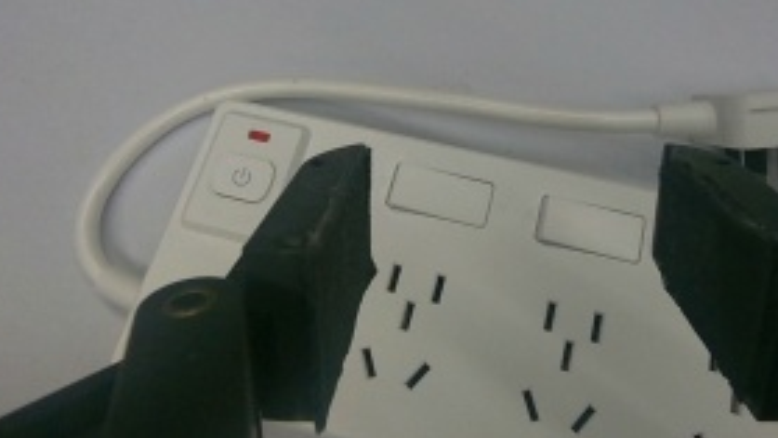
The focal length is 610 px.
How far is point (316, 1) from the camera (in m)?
0.235
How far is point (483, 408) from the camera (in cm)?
15.6
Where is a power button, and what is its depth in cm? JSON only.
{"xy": [243, 174], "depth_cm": 18.0}
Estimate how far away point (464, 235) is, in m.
0.172
